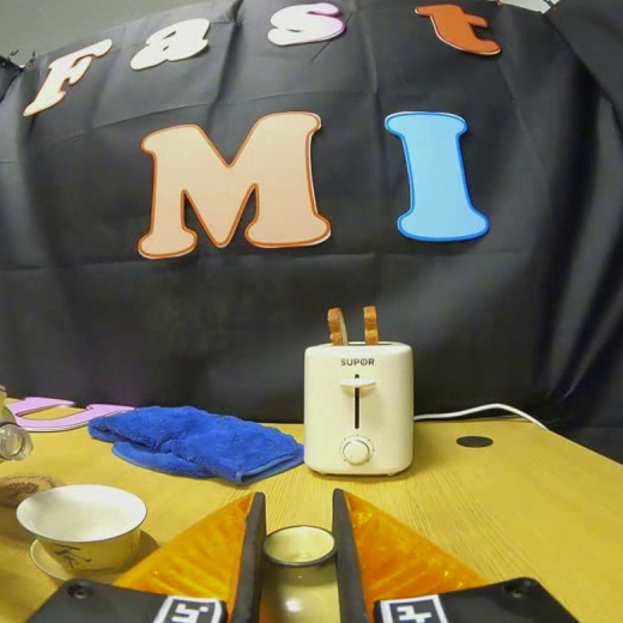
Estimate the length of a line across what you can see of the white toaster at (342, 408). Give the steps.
Actual size ≈ 12.4 cm
Edges: (304, 408), (412, 408)
Size in the image = 412 - 304 = 108 px
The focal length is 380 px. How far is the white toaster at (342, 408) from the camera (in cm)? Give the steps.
Distance from the camera = focal length × actual size / size in the image = 380 × 12.4 / 108 = 43.6 cm
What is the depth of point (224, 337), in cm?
74.3
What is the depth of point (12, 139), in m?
0.820
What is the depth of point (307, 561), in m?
0.100
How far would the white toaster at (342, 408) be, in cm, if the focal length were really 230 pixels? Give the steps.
Distance from the camera = focal length × actual size / size in the image = 230 × 12.4 / 108 = 26.4 cm
